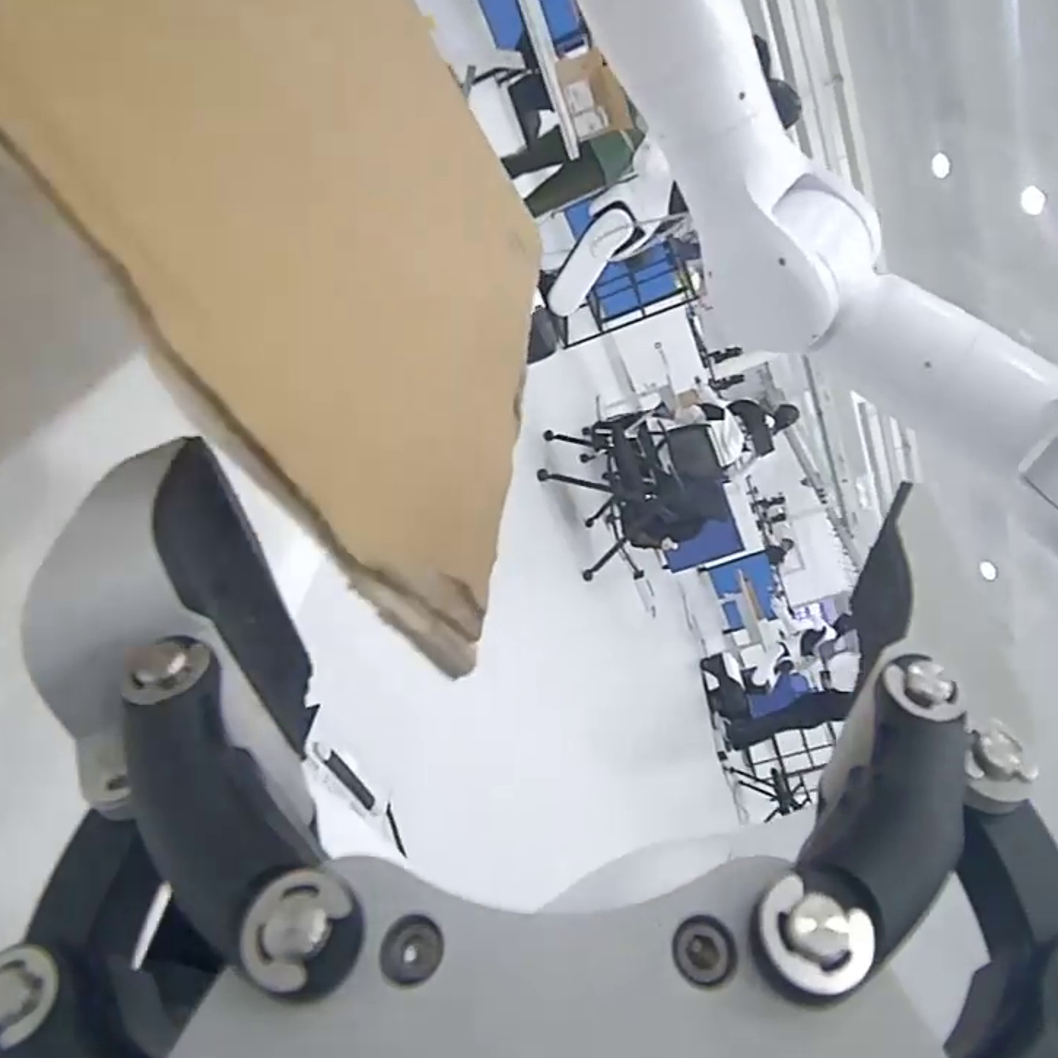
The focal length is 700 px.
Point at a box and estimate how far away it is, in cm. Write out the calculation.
Location: (593, 92)
Edges: (580, 52), (605, 132)
Span in pixels = sqrt((605 - 580)^2 + (132 - 52)^2) = 84 px
Physical span ≈ 29.0 cm
Distance = focal length * physical span / span in pixels = 700 * 29.0 / 84 = 241.7 cm
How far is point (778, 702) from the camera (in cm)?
656.4
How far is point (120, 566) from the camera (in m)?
0.083
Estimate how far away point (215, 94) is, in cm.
11.1
